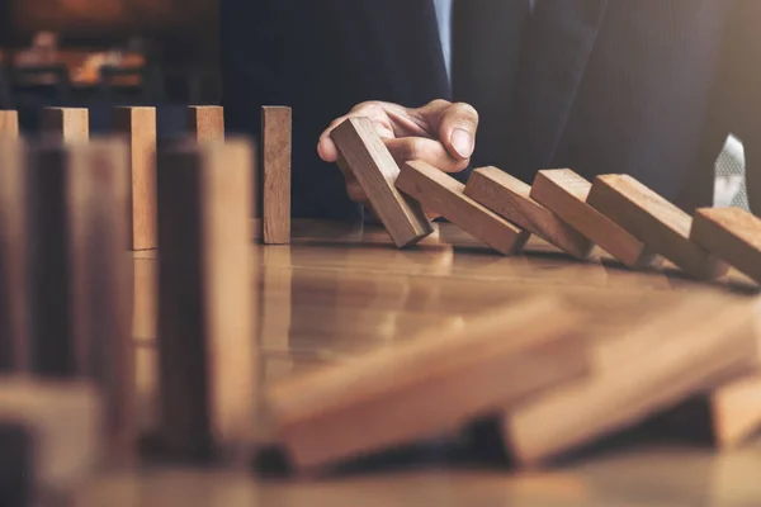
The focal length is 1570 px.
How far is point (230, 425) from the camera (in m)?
0.360
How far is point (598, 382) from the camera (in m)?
0.372
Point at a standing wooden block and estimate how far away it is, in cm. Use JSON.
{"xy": [204, 299], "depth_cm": 35.4}
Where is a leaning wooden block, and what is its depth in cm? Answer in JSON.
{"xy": [428, 384], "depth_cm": 35.5}
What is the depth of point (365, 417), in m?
0.355
